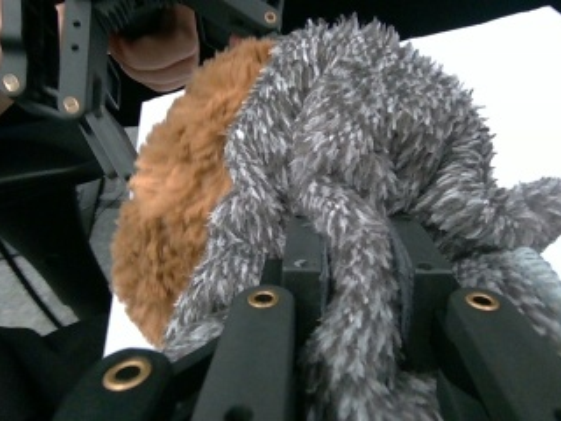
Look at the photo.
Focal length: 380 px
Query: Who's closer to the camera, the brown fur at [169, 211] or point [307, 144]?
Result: Looks like point [307, 144].
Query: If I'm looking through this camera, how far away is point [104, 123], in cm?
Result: Somewhere near 16.0 centimeters.
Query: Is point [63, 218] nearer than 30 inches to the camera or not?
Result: Yes.
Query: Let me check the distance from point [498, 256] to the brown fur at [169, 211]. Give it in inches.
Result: About 4.5 inches.
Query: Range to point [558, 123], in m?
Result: It's about 0.317 meters away.
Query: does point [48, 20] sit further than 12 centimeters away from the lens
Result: Yes.
